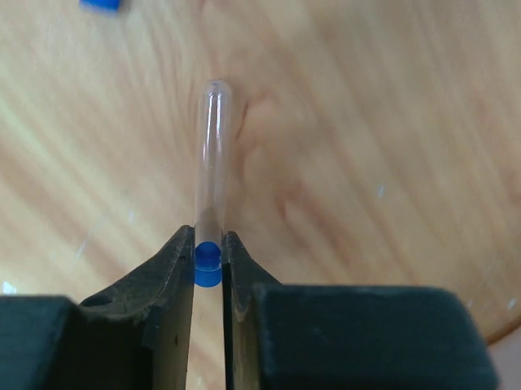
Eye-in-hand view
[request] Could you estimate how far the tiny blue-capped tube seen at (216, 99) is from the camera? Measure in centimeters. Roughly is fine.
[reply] 13 cm
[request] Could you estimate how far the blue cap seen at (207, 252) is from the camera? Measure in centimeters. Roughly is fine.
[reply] 14 cm
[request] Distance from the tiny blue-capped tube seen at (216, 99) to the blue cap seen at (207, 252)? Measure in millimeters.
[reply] 61 mm
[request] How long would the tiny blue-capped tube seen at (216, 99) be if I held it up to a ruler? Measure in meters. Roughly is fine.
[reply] 0.08 m
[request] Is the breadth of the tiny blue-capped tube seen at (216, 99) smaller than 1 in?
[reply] Yes
